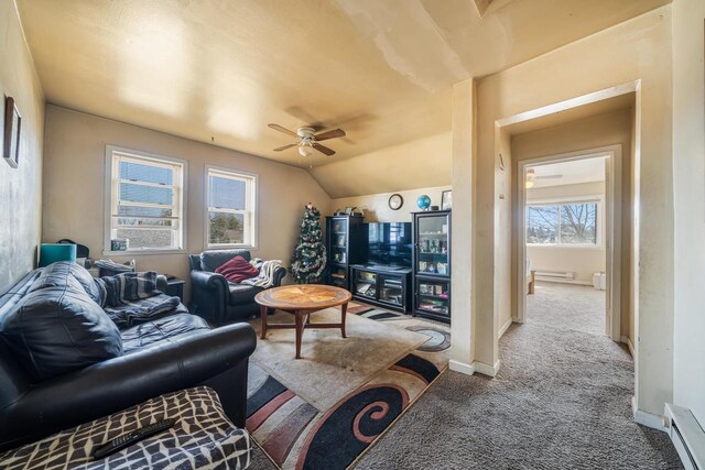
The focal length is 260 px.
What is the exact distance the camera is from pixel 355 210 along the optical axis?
5.33 meters

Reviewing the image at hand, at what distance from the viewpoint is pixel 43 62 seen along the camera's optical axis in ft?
6.90

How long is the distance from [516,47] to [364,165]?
291 centimetres

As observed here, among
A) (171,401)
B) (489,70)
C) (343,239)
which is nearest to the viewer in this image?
(171,401)

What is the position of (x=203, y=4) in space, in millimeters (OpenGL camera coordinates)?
(-896, 1382, -1556)

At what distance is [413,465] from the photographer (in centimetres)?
134

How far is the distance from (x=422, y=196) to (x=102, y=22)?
3836mm

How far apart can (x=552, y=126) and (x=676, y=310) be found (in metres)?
2.52

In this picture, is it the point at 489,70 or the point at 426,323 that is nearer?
the point at 489,70

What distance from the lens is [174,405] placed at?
108 cm

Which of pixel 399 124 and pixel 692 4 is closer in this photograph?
pixel 692 4

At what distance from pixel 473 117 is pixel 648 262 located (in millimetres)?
1557

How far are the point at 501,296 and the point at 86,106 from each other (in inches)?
207

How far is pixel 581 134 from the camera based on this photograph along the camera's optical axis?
9.94ft

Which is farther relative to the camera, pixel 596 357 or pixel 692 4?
pixel 596 357

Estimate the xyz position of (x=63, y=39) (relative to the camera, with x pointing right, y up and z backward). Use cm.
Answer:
(-206, 140, -185)

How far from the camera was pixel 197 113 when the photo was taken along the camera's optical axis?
2.99 metres

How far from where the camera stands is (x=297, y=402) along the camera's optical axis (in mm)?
1836

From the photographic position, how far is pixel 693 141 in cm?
137

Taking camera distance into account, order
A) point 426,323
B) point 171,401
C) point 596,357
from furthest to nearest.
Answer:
point 426,323 > point 596,357 > point 171,401

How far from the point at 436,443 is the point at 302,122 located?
3.27 meters

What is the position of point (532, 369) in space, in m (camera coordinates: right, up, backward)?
(1.60, -1.19, -2.30)

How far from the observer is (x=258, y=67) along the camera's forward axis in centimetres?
214
